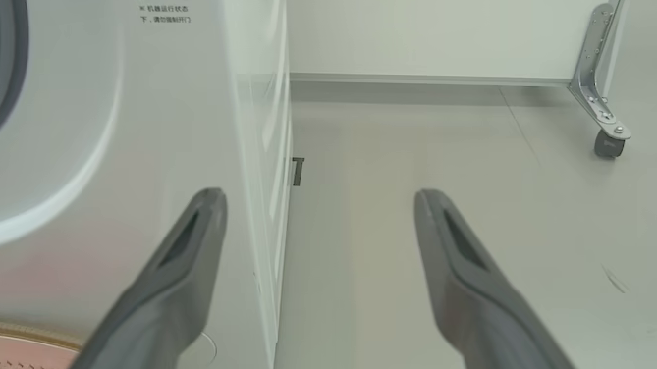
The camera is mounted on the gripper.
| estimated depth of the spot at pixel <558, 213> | 0.757 m |
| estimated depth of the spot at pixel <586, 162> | 0.861 m |
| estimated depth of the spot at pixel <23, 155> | 0.330 m |
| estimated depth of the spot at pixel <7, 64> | 0.281 m |
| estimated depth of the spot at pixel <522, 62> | 0.920 m |
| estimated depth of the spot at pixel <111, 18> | 0.258 m |
